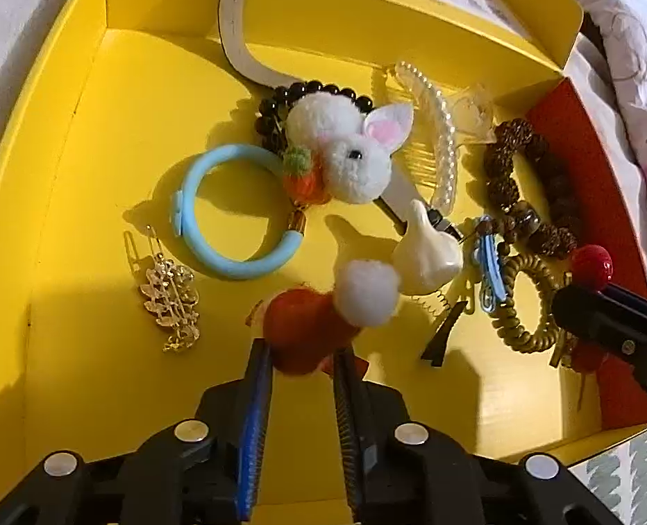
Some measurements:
[INFO] estimated depth of the small Santa-style pompom charm seen at [305, 327]: 10.9 centimeters
[INFO] estimated depth of the point at [573, 78]: 37.4 centimeters
[INFO] estimated depth of the yellow box seen at [72, 181]: 16.9 centimeters
[INFO] estimated depth of the point at [17, 336]: 13.0 centimeters
[INFO] estimated depth of the point at [300, 55]: 24.3 centimeters
[INFO] estimated depth of the point at [534, 467]: 6.6 centimeters
[INFO] the point at [548, 15] z distance from camera: 27.3 centimeters
